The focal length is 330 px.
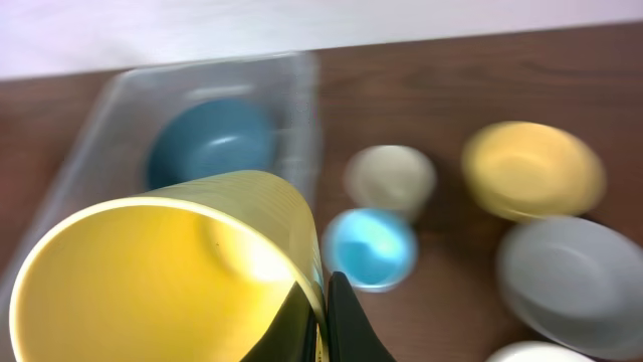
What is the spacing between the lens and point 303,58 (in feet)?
1.235

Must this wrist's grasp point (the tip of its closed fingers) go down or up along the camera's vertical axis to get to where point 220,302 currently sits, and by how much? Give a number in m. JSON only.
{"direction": "down", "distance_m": 0.019}

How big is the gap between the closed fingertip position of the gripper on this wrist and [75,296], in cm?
7.3

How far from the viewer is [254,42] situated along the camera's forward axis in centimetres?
58.5

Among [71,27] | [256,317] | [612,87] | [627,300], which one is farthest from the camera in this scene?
[71,27]

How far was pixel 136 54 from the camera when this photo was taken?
64.6 cm

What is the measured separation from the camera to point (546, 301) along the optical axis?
321mm

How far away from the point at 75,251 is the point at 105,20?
653 mm

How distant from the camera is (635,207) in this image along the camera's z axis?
13.61 inches

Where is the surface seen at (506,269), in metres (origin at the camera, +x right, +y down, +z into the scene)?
(0.198, 0.095, 0.341)

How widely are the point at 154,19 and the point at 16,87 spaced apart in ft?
1.449

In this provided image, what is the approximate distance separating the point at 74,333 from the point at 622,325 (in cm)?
39.9

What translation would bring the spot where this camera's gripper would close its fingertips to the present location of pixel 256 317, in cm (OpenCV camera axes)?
(-2.7, 2.6, 4.8)

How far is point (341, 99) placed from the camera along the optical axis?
51.3cm

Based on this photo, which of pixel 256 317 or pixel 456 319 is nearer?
pixel 256 317

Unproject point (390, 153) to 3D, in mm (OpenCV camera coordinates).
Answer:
(78, -28, 353)

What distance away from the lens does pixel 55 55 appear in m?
0.676

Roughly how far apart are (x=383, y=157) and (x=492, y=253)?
0.523 feet

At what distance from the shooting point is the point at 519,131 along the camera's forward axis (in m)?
0.379

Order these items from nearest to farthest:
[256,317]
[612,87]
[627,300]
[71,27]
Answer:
[256,317] < [627,300] < [612,87] < [71,27]

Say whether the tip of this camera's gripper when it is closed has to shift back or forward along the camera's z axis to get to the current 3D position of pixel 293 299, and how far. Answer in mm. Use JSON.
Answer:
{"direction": "back", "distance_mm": 18}

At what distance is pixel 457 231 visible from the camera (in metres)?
0.374

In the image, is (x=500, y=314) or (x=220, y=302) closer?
(x=220, y=302)

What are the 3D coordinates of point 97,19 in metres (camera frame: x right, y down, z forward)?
(-0.397, -0.288, 0.581)

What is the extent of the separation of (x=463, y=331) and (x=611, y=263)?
0.155 metres

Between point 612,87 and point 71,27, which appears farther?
point 71,27

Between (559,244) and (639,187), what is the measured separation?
117 mm
